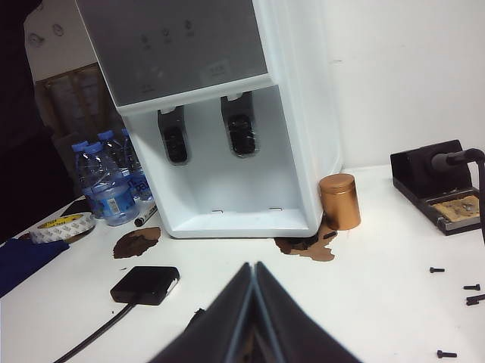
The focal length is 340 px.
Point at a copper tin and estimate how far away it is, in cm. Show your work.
Position in the image: (338, 201)
Edges: (335, 173), (343, 229)
Apparent size = √((343 − 335)² + (229 − 173)²) = 57 px
True size ≈ 7.6 cm
Depth = focal length × true size ÷ apparent size = 340 × 7.6 ÷ 57 = 45.3 cm
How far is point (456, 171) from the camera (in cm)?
44.6
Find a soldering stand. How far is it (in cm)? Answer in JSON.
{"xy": [435, 185], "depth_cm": 45.4}
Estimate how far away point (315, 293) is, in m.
0.364
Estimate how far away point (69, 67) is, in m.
2.371
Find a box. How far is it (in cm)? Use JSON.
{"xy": [145, 284], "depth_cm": 42.1}
